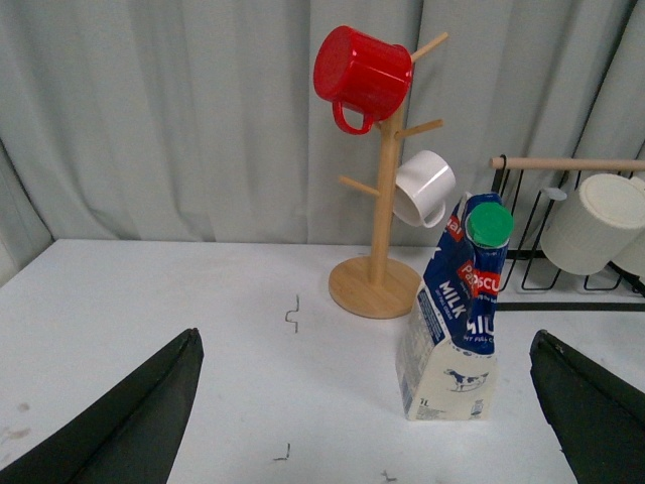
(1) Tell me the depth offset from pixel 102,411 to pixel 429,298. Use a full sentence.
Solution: How much farther pixel 429,298 is than pixel 102,411 from the camera: 28.7cm.
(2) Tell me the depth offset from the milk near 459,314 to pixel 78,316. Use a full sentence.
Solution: How much farther pixel 78,316 is than the milk near 459,314 from the camera: 17.3cm.
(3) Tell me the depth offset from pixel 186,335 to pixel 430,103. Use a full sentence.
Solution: How much farther pixel 430,103 is than pixel 186,335 from the camera: 39.2cm.
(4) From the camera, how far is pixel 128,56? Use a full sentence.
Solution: The camera is separated from pixel 128,56 by 46.1cm.
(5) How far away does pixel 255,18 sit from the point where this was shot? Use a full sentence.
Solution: From where the picture was taken, pixel 255,18 is about 44.3cm away.
